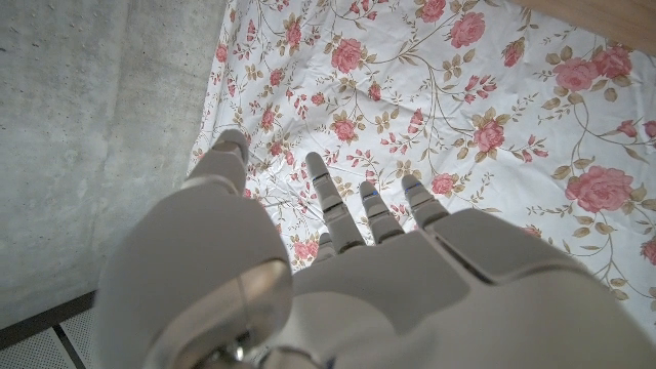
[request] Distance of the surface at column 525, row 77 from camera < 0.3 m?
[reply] No.
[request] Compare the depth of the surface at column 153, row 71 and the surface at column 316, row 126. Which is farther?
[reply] The surface at column 153, row 71.
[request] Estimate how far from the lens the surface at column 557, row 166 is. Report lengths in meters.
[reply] Approximately 0.448 m.
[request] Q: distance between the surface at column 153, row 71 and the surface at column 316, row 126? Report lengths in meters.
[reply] Approximately 0.621 m.
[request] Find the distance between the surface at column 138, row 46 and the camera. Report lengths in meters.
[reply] Approximately 0.728 m.
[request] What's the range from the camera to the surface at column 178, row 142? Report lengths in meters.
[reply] Approximately 1.018 m.
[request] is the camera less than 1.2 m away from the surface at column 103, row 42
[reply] Yes.
